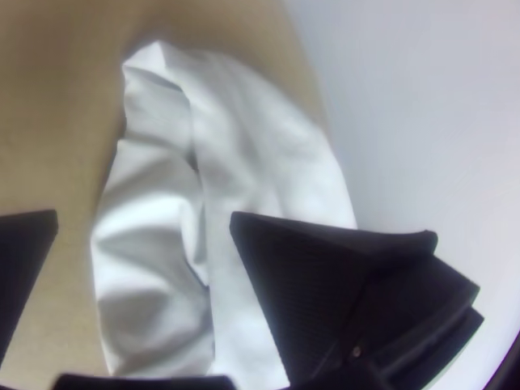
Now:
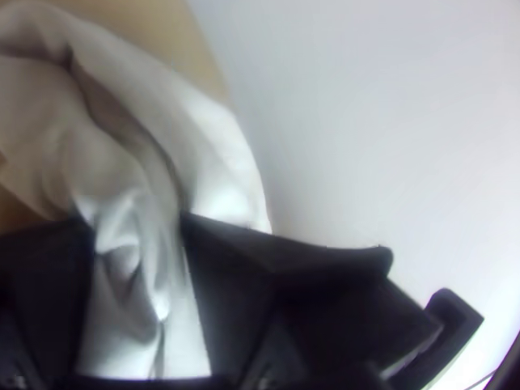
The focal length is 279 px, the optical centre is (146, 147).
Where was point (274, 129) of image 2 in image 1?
[363, 168]
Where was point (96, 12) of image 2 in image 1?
[207, 32]
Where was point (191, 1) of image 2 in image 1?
[295, 20]
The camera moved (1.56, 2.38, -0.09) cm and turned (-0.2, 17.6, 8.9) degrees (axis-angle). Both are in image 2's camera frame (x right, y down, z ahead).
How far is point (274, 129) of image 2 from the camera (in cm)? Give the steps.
Match in image 1: (363, 168)
Lens distortion: too large to triangulate
Depth ≈ 54.3 cm
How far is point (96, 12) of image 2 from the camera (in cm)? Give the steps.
Match in image 1: (207, 32)
Lens distortion: too large to triangulate
Depth ≈ 27.8 cm
